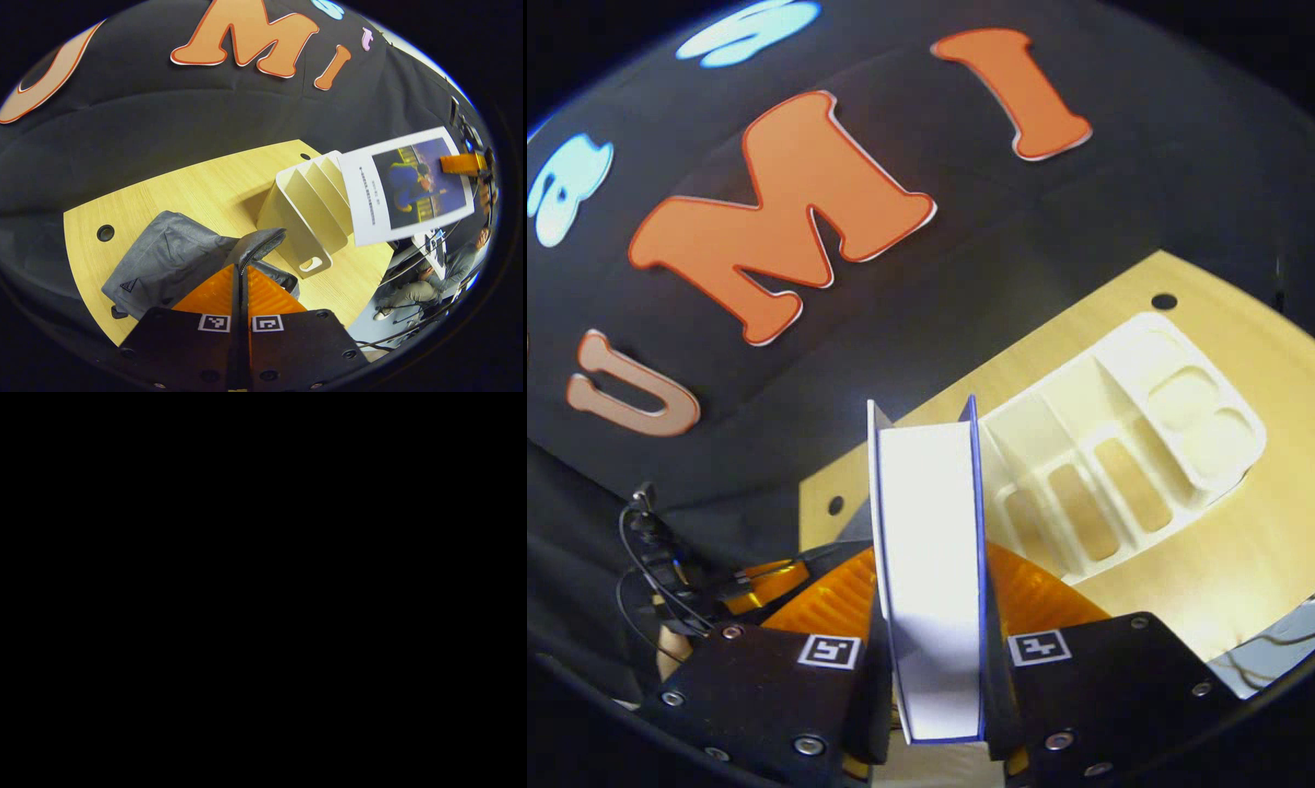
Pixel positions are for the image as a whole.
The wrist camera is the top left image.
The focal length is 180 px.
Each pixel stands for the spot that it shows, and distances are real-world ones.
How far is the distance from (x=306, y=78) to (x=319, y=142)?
742 mm

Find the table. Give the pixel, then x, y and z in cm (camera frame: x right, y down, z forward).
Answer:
(193,185), at (-22.4, -4.1, 54.6)

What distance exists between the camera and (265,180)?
2.132ft

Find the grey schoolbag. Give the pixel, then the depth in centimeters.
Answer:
(166,261), 32.8 centimeters

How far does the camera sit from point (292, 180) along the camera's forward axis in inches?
17.93

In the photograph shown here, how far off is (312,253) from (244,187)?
346mm

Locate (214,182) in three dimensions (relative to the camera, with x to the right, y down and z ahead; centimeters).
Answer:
(-15.8, -5.0, 57.8)

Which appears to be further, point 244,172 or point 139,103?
point 244,172

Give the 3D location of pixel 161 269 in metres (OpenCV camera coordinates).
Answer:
(-0.219, 0.190, 0.310)

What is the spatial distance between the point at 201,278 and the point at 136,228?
0.782 ft

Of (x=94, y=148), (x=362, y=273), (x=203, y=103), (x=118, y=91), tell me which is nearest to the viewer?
(x=118, y=91)

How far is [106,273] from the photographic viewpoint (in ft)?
0.85

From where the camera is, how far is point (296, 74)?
0.46 meters

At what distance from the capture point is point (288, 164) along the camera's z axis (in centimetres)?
76.9

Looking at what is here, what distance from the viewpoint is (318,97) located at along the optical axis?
26.66 inches

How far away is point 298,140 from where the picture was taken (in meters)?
0.97

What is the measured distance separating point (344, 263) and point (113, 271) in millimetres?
657

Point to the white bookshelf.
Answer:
(308, 217)

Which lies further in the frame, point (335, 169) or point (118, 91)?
point (335, 169)

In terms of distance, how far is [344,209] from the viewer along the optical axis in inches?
18.36
